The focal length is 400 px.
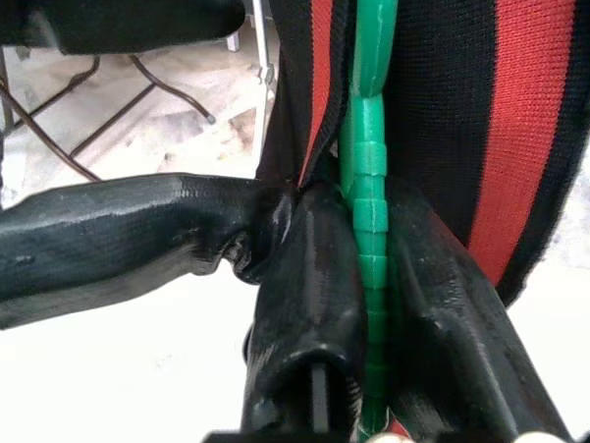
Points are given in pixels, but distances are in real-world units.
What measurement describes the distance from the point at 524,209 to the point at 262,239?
55mm

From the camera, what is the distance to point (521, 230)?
84 millimetres

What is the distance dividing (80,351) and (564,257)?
3.618 feet

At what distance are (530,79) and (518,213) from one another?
0.028 metres

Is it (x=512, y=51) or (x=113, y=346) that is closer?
(x=512, y=51)

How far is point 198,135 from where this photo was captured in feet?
3.766

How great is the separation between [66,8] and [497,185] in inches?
4.91

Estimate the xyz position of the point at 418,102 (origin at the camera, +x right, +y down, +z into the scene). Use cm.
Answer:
(2.4, -2.3, 7.7)

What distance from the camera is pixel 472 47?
7.0 centimetres

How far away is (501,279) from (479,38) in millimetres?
55

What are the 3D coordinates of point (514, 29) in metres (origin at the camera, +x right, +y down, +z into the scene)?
(0.038, -0.033, 0.066)

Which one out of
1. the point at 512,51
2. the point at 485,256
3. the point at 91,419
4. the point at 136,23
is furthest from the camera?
the point at 91,419

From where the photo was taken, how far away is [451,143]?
8.1 cm

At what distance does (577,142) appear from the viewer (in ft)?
0.232

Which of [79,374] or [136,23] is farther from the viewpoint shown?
[79,374]

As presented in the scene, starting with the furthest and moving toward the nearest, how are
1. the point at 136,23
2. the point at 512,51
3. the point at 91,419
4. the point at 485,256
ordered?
the point at 91,419
the point at 136,23
the point at 485,256
the point at 512,51

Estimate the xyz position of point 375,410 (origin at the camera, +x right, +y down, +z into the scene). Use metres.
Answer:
(0.013, 0.031, 0.066)

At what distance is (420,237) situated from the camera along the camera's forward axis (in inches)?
2.50

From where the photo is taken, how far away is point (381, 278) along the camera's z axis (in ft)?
0.211

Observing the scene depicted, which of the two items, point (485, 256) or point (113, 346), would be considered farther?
point (113, 346)

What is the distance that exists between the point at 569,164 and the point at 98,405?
2.979 feet

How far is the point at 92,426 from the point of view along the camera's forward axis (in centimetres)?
75.7

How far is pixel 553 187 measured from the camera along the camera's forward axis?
0.077m
